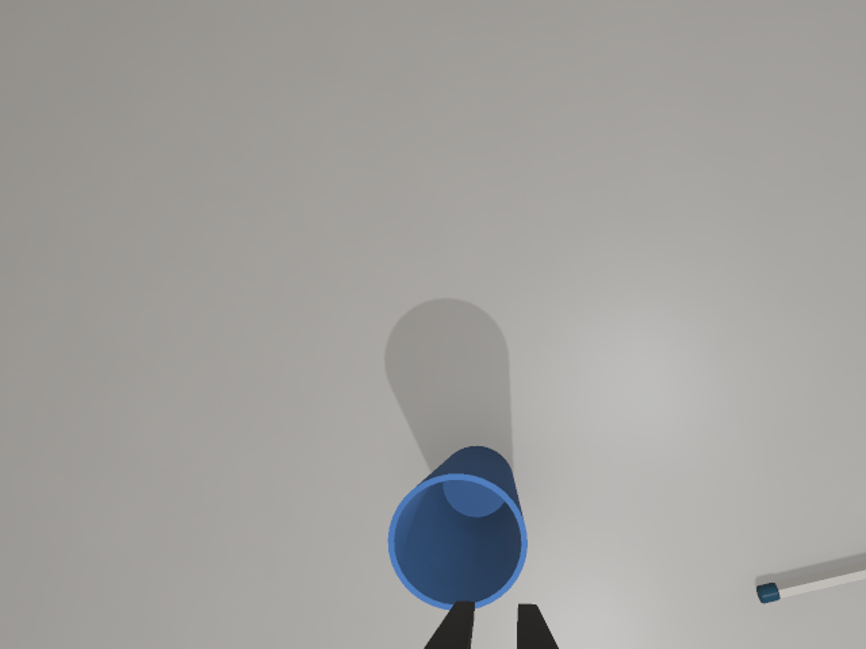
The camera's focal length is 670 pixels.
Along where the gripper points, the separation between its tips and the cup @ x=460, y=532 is 233 mm.
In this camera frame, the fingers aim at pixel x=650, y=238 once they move up.
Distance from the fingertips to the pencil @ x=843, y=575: 333 mm.
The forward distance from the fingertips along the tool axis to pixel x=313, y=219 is 264 mm.
